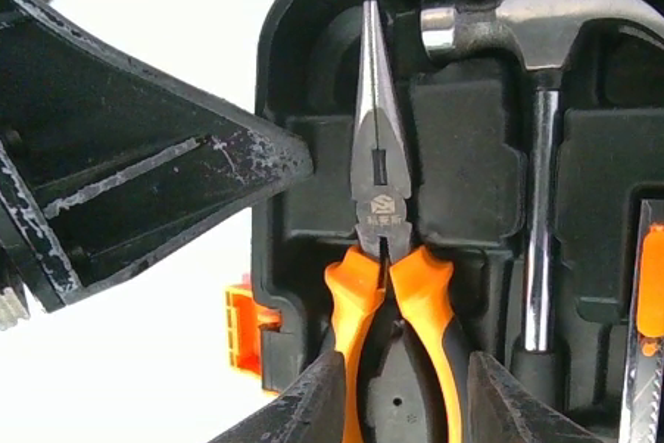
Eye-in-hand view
Query: Which way should the camera turn, left or right, for the hammer at (536, 21) to leave the frame before whatever is at the centre of the current view does?
Result: left
Query: Of the hammer at (536, 21) and the pliers at (386, 256), how many sit further left in the photo than the pliers at (386, 256): none or one?
Result: none
